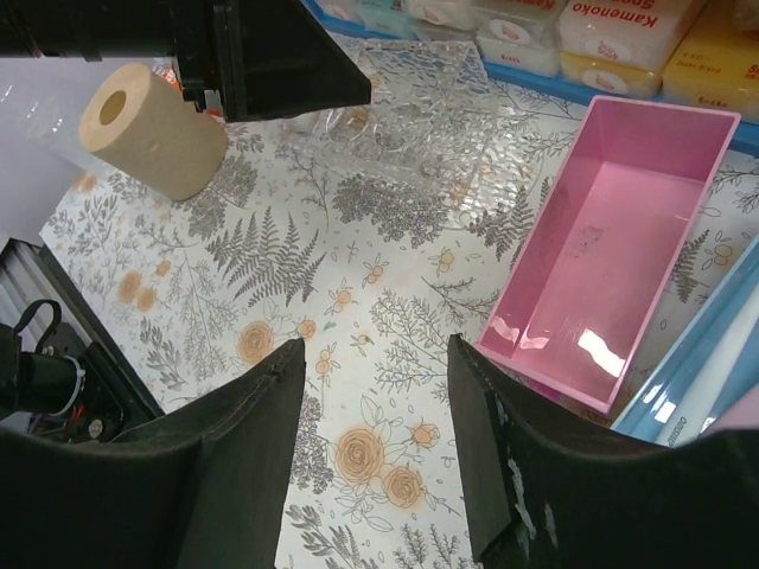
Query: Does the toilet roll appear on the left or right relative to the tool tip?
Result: Looks like left.
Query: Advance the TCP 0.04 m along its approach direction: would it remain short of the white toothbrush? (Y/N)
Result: N
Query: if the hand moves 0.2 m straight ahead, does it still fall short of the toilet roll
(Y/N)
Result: Y
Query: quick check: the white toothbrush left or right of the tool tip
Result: My answer: right.
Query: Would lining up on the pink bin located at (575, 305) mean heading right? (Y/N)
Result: Y
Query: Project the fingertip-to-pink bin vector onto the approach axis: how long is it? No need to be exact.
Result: 0.11 m along the approach axis.
